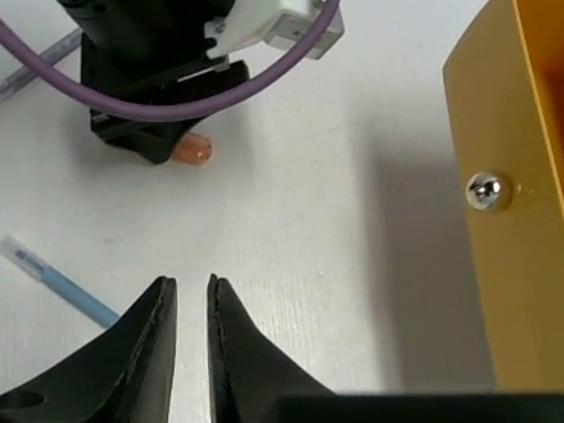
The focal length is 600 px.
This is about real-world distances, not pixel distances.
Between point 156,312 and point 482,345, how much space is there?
1.216ft

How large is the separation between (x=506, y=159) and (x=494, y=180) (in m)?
0.015

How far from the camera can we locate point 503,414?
1.36 inches

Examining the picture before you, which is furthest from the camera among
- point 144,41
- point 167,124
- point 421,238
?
point 421,238

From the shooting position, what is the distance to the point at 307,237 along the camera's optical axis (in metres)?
0.445

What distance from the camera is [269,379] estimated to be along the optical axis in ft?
0.278

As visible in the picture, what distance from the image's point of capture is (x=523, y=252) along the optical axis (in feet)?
1.001

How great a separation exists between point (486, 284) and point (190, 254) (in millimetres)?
196

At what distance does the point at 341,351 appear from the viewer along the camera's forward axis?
41.6 cm

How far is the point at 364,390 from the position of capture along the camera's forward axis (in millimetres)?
409

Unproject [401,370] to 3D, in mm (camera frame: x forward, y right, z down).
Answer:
(419, 81, 109)

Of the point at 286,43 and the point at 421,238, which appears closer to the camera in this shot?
the point at 286,43

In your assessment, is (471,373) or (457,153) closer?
(457,153)

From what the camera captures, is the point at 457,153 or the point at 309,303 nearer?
the point at 457,153

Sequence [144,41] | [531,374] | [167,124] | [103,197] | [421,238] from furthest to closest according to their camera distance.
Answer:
[421,238] → [103,197] → [167,124] → [144,41] → [531,374]

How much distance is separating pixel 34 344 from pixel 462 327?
0.297 metres

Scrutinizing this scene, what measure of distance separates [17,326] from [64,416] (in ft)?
1.157

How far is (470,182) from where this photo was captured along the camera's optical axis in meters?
0.322

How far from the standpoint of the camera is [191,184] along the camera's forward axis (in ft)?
1.453

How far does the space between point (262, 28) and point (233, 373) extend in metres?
0.258

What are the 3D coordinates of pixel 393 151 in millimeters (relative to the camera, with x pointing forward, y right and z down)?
(488, 87, -47)

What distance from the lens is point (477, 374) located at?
0.429m

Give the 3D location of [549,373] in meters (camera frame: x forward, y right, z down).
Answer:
(0.285, 0.122, 0.074)
